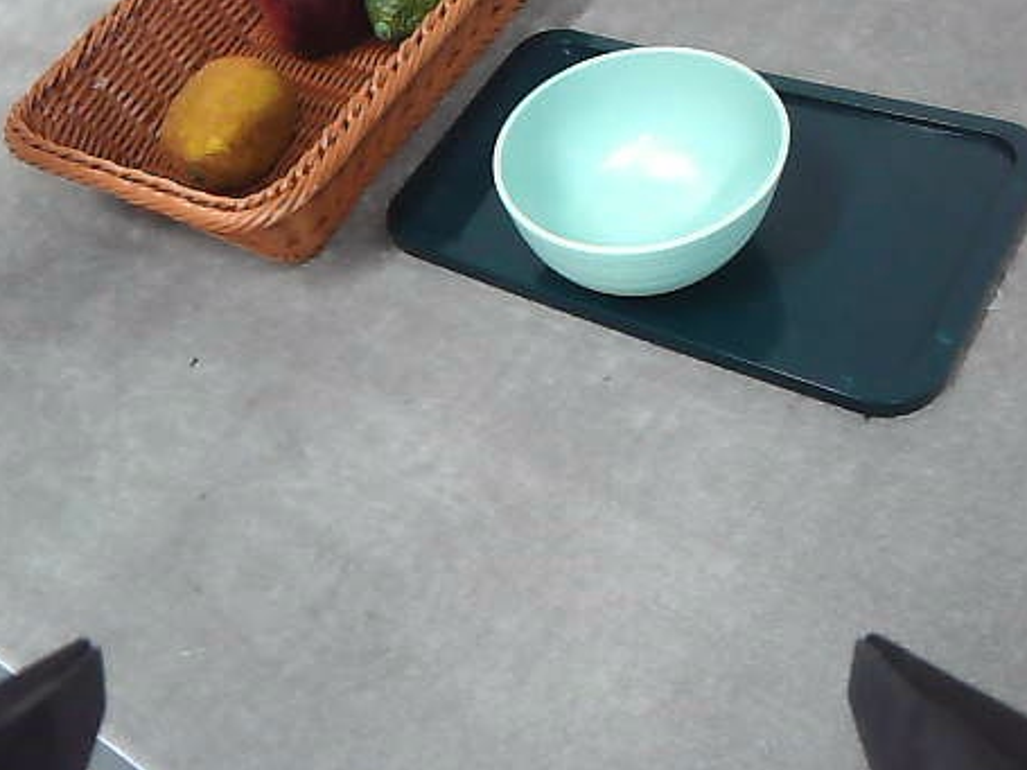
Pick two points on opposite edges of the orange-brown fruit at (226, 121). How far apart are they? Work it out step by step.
Actual span ≈ 5.8 cm
Edges: (180, 88), (280, 159)
Span in pixels = sqrt((280 - 180)^2 + (159 - 88)^2) = 123 px
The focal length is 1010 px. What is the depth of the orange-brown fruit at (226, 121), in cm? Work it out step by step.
Distance = focal length * actual span / span in pixels = 1010 * 5.8 / 123 = 47.6 cm
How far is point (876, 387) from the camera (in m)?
0.395
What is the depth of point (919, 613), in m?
0.350
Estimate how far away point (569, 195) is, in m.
0.464
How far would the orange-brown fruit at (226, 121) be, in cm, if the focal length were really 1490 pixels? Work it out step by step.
Distance = focal length * actual span / span in pixels = 1490 * 5.8 / 123 = 70.3 cm
